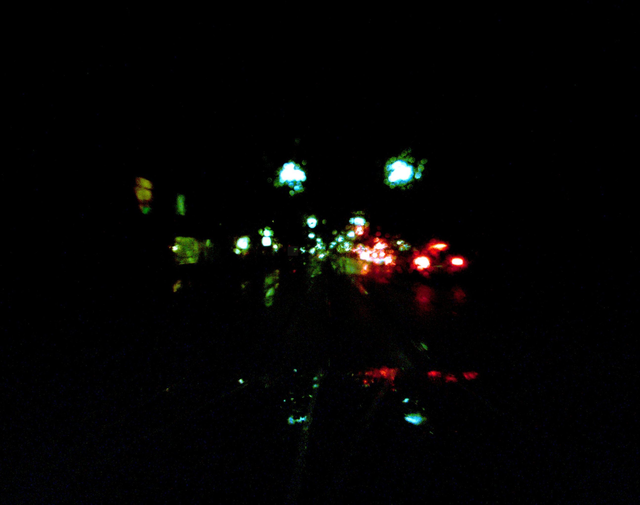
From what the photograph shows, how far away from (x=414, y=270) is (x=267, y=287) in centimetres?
782

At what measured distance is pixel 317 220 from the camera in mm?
49346

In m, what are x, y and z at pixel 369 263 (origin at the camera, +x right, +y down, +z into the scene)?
(6.45, 1.21, 30.03)

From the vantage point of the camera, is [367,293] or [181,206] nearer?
[367,293]

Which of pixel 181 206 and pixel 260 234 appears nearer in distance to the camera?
pixel 181 206

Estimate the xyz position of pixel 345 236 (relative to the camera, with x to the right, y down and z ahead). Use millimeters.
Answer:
(6458, -5003, 60095)

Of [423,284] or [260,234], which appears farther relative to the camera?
[260,234]

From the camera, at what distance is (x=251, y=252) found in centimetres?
3867

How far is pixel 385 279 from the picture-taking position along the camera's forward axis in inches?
510

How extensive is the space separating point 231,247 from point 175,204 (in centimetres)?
1128

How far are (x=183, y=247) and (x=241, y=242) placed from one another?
1366 cm

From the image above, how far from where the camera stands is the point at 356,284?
446 inches

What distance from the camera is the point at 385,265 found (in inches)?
992

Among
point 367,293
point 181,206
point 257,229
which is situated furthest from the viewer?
point 257,229

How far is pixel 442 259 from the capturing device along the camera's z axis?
34.1ft

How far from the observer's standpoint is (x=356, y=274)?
16.4m

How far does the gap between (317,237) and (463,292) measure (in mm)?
49545

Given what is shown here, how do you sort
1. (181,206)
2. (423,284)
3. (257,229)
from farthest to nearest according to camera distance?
(257,229), (181,206), (423,284)

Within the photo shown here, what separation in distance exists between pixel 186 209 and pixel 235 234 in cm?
1076

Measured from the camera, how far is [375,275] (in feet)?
51.6

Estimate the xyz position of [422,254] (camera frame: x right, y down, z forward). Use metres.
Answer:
(4.88, -0.01, 10.87)

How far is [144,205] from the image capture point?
52.3 ft

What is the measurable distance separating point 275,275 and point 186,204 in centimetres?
1321
